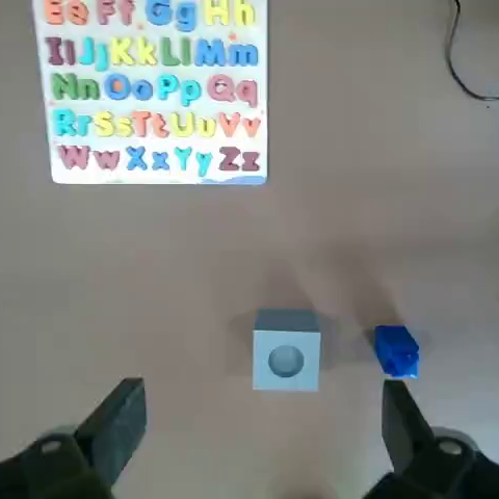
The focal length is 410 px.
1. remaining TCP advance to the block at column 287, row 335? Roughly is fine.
15in
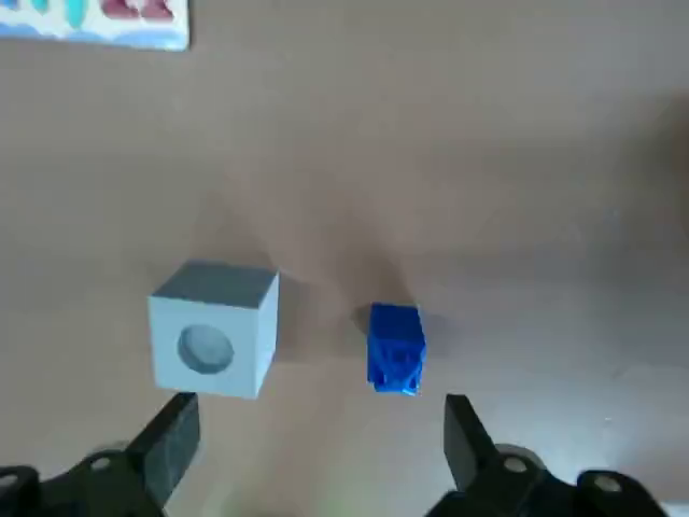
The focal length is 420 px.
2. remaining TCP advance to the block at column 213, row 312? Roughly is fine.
7in
